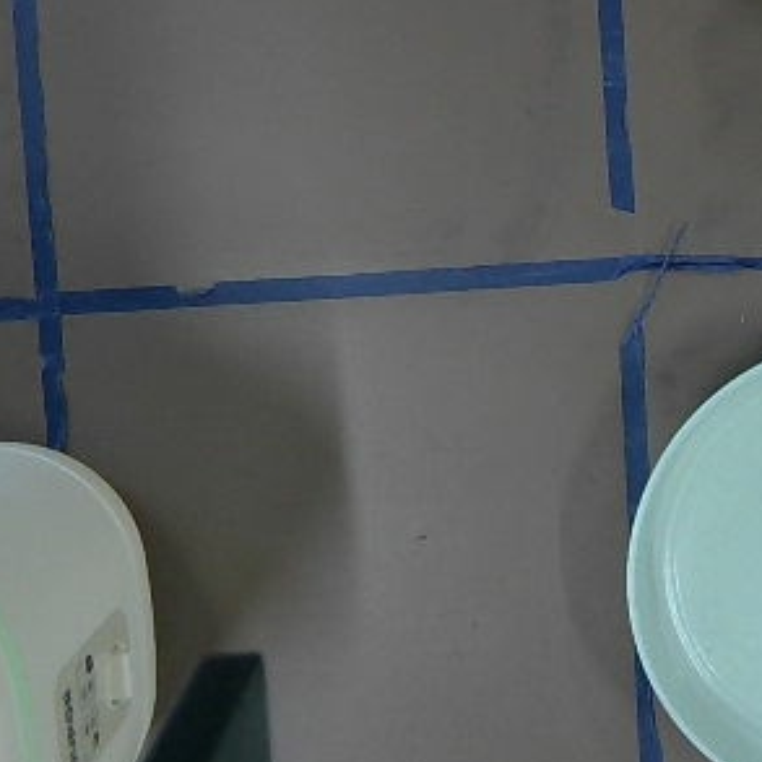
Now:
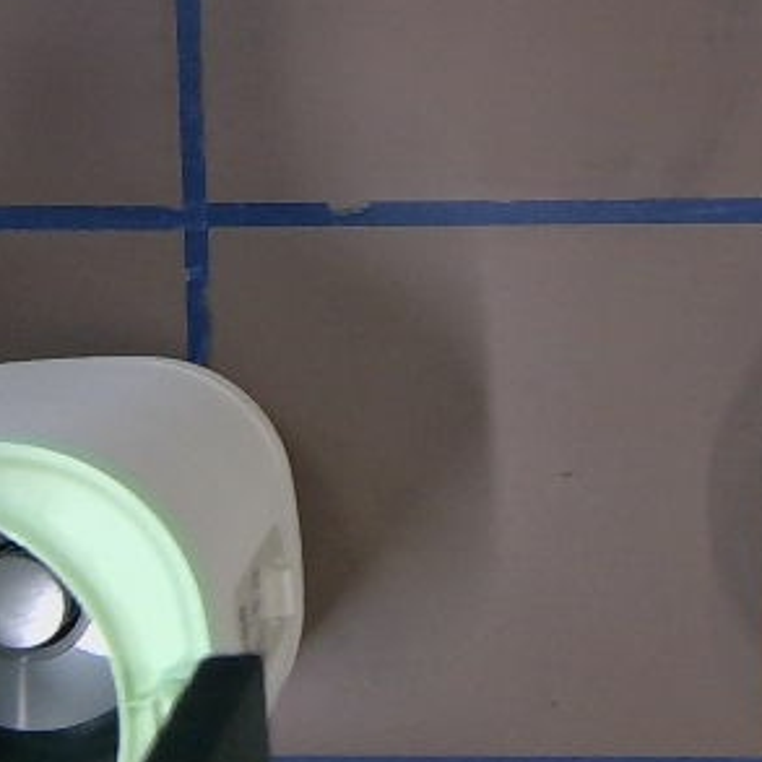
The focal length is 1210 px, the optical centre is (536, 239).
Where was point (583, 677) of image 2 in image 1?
[450, 740]
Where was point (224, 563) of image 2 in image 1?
[49, 648]
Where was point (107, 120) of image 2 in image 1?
out of view
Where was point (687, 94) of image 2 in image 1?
[512, 164]
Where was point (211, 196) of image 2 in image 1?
[63, 285]
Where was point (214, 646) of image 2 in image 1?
[31, 728]
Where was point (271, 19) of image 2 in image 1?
[112, 113]
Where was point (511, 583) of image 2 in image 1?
[372, 650]
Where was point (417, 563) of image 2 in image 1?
[279, 635]
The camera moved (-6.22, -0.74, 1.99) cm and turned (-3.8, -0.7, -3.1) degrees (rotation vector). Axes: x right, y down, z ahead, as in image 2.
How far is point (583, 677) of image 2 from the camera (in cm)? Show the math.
Match in image 1: (450, 740)
Lens distortion: small
Corrected for the turn = (450, 740) rotated by (3.8, 0.7, 3.1) degrees = (443, 643)
Parallax in x = 443 − 583 = -140 px
Pixels from centre = 443 − 536 = -93 px
Depth = (focal length × move right − pixels from centre × move ahead) / parallax = (1210 × (-6.22) − (-93) × 1.99) / (-140) = (-7526.2 − (-185.07)) / (-140) = -7341.13 / (-140) = 52.4 cm
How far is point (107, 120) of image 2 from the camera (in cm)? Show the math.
Match in image 1: out of view, so can't triangulate
Depth ≈ 49.4 cm
